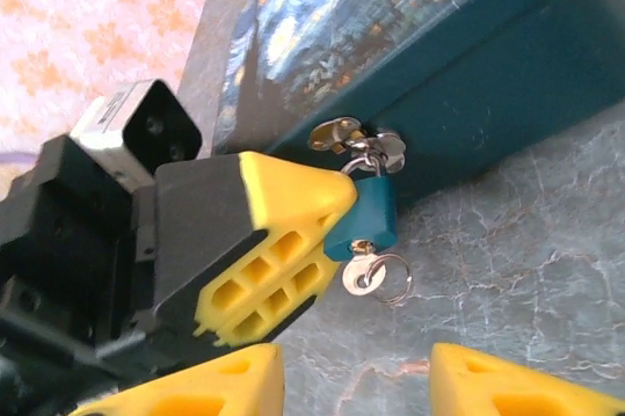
Would the silver key @ (361, 275) have a bigger row number than the metal hasp @ (349, 137) in an image array where row 0 is the top?
Answer:
Yes
With two side-by-side cameras at this spot, which would have the smaller pixel offset between views: the small teal padlock @ (372, 216) or the silver key @ (361, 275)?
Answer:
The silver key
If this photo were mirrored side-to-side, on which side of centre would the blue-and-yellow painted tin @ (444, 48) be: left or right?
Answer:
Left
